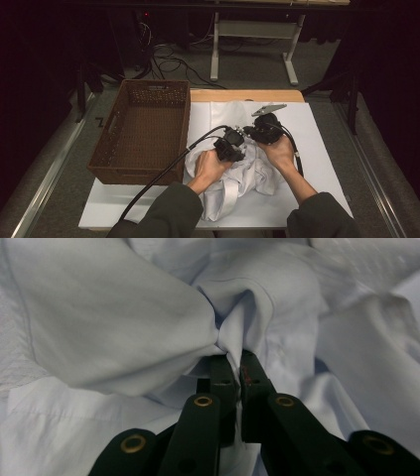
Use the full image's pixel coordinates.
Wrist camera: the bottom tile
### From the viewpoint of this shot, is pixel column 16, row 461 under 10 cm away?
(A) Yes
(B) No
B

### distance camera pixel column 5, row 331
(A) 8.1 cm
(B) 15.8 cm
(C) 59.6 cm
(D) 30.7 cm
B

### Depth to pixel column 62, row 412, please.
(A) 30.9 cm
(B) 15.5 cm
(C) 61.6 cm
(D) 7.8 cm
B

